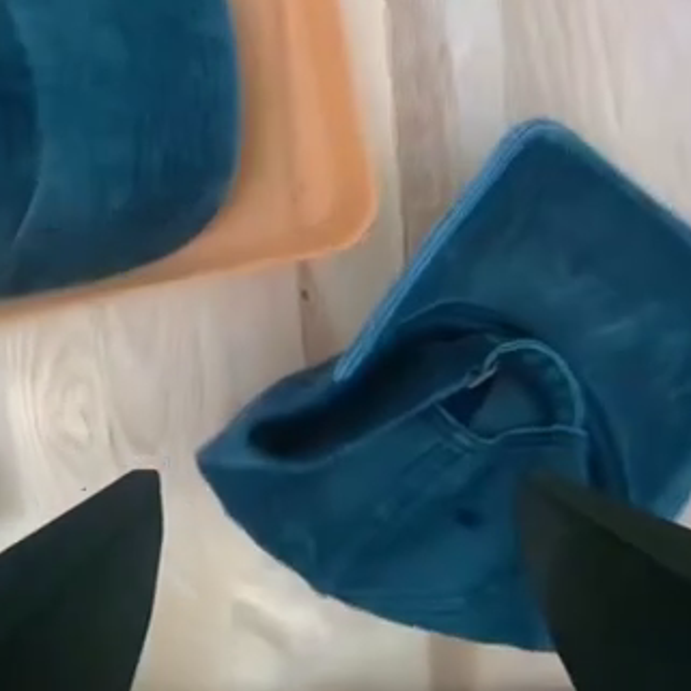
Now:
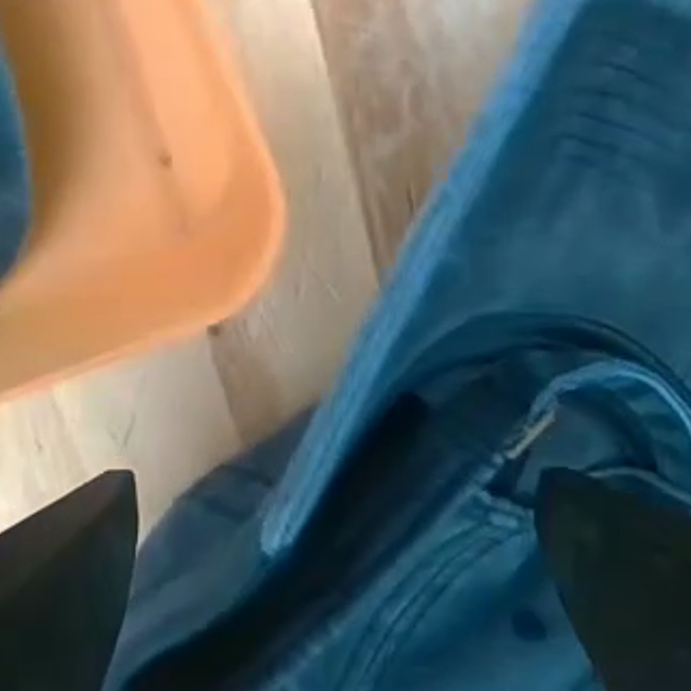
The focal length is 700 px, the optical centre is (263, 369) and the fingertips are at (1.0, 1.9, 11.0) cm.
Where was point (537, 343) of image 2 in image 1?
[491, 328]
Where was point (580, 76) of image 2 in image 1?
[529, 180]
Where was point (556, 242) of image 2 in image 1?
[509, 271]
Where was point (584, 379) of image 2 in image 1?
[515, 348]
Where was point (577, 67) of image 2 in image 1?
[522, 177]
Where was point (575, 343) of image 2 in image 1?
[513, 332]
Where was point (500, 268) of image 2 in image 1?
[473, 278]
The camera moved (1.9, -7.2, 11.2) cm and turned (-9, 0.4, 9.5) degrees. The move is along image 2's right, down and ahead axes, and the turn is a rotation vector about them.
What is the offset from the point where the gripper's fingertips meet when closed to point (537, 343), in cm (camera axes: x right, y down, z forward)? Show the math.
Same point in image 1: (491, 328)
Lens distortion: small
With the camera's turn undone = (491, 328) rotated by (9, -0.4, -9.5) degrees = (472, 178)
Shift in y = 178 − 343 = -165 px
Pixels from centre = 178 − 369 = -191 px
Depth = (focal length × move down − pixels from centre × move ahead) / shift = (700 × (-7.2) − (-191) × 11.2) / (-165) = (-5040 − (-2139.2)) / (-165) = -2900.8 / (-165) = 17.6 cm
Right of the camera = (x − centre x) × depth / focal length = (537 − 263) × 17.6 / 700 = 6.9 cm
Down from the camera = (y − centre y) × depth / focal length = (343 − 369) × 17.6 / 700 = -0.7 cm
From the fingertips = (right, down, depth) − fingertips = (6.9, -0.7, 17.6) − (1.0, 1.9, 11.0) = (5.9, -2.6, 6.6) cm
Between the fingers? no
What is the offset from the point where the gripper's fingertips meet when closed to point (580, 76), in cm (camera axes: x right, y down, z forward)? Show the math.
Same point in image 1: (529, 180)
Lens distortion: small
With the camera's turn undone = (529, 180) rotated by (9, -0.4, -9.5) degrees = (494, 12)
Shift in x = 494 − 580 = -86 px
Pixels from centre = 494 − 263 = 231 px
Depth = (focal length × move right − pixels from centre × move ahead) / shift = (700 × 1.9 − 231 × 11.2) / (-86) = (1330 − 2587.2) / (-86) = -1257.2 / (-86) = 14.6 cm
Right of the camera = (x − centre x) × depth / focal length = (580 − 263) × 14.6 / 700 = 6.6 cm
Down from the camera = (y − centre y) × depth / focal length = (76 − 369) × 14.6 / 700 = -6.1 cm
From the fingertips = (right, down, depth) − fingertips = (6.6, -6.1, 14.6) − (1.0, 1.9, 11.0) = (5.6, -8.0, 3.6) cm
Between the fingers? no
